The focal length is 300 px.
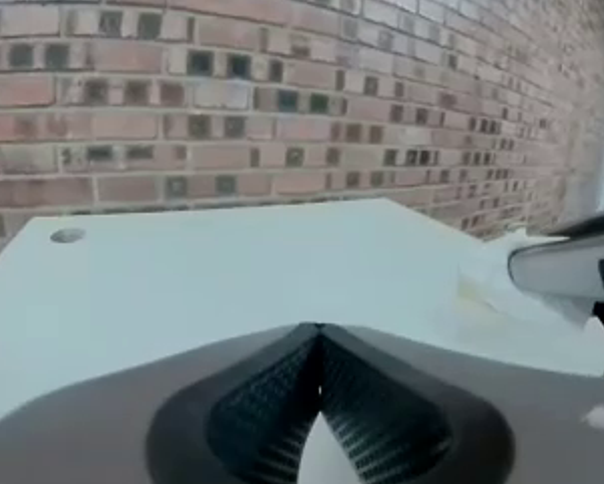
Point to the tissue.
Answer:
[492, 278]

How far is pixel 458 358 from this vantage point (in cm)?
8.5

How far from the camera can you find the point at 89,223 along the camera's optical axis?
1.550 feet

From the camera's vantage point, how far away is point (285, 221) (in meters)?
0.58

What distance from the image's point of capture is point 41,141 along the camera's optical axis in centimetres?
42.4

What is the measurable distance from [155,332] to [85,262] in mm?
182

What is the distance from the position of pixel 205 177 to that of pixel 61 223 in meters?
0.28

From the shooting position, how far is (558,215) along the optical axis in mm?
1599

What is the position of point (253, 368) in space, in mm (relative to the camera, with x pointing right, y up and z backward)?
(-13, -35, -84)

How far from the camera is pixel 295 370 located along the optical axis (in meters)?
0.10

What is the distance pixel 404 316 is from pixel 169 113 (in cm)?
51.2

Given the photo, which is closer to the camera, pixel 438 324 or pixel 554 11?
pixel 438 324

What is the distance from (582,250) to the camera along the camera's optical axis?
0.13m

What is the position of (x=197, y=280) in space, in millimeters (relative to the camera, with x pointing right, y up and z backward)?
(-130, -50, -376)

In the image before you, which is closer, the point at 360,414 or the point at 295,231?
the point at 360,414

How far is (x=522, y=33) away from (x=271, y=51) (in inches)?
42.61

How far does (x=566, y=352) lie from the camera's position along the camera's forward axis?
0.27m

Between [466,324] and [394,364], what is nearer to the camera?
[394,364]
